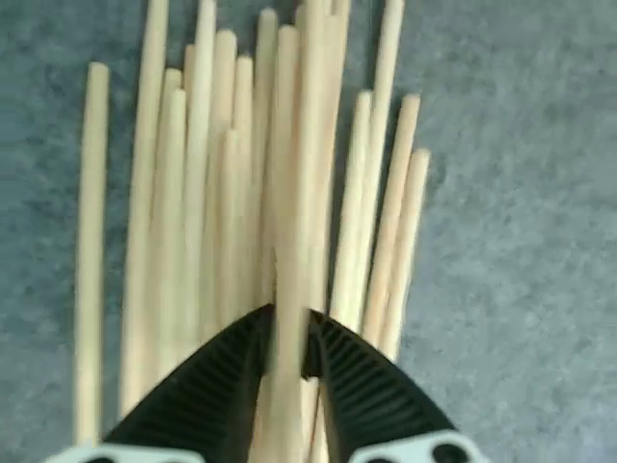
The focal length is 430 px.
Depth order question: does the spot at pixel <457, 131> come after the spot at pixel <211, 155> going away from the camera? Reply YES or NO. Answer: YES
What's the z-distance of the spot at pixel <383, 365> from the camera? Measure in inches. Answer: Roughly 4.0 inches.
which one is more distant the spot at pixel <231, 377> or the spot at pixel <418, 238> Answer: The more distant is the spot at pixel <418, 238>.
